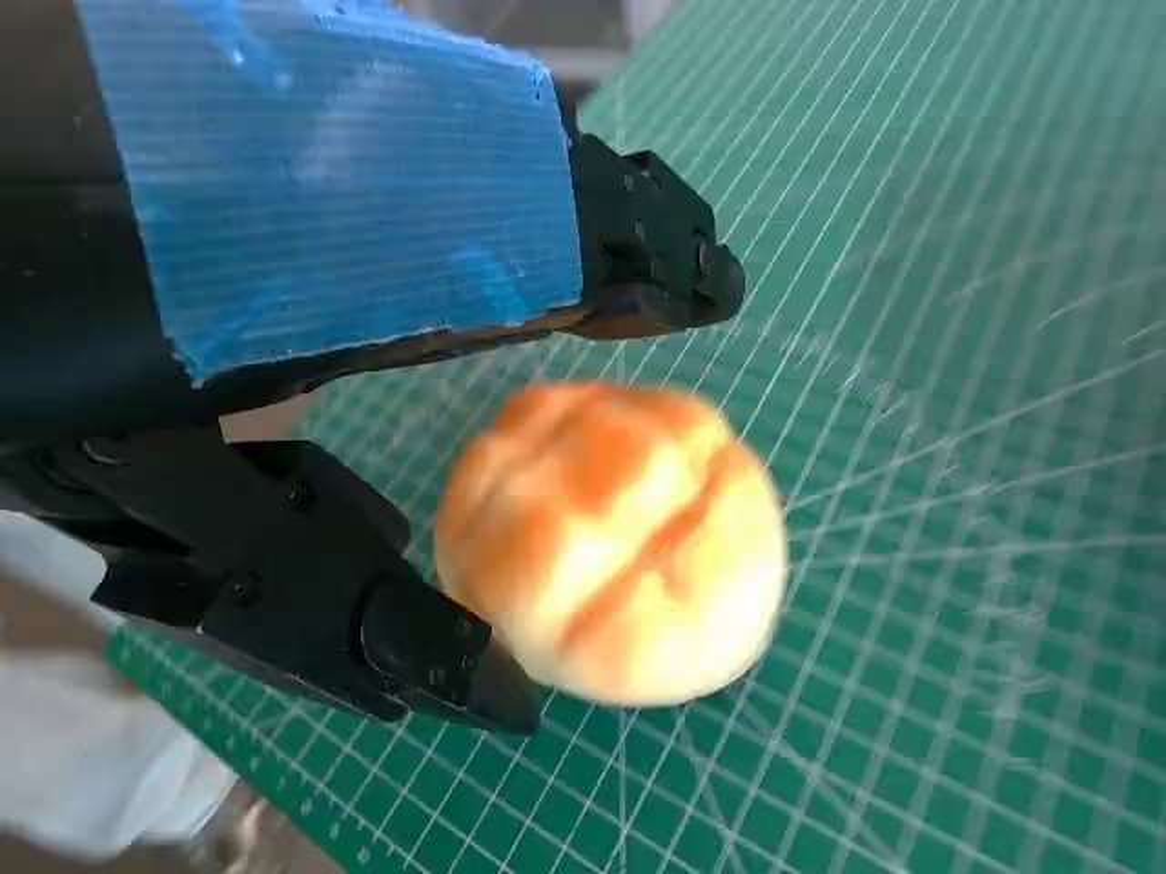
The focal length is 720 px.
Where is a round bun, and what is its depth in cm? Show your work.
Position in the image: (609, 528)
Edges: (436, 545), (786, 545)
Size in pixels = 786 - 436 = 350 px
Real size ~ 7.4 cm
Distance from the camera = focal length * real size / size in pixels = 720 * 7.4 / 350 = 15.2 cm
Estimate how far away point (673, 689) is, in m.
0.14
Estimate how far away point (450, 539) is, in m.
0.15
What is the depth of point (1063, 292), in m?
0.20
